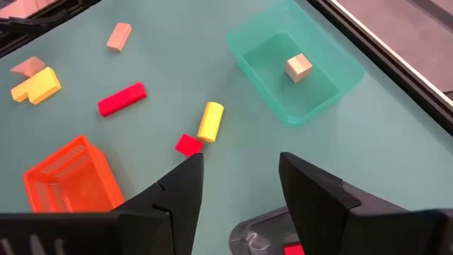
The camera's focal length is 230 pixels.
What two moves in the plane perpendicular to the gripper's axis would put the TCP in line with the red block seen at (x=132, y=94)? 18.2 cm left, 3.7 cm down
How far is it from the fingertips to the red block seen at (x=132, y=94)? 37.4 cm
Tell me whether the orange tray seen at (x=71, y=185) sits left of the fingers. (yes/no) Yes
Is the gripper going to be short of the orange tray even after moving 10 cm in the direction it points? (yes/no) Yes
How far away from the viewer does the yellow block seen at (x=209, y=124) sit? 36.7 cm
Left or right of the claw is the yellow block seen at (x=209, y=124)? Left
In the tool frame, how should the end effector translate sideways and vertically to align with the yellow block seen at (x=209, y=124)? 3.5 cm left, 6.9 cm down
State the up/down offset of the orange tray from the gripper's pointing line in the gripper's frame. 17.8 cm down
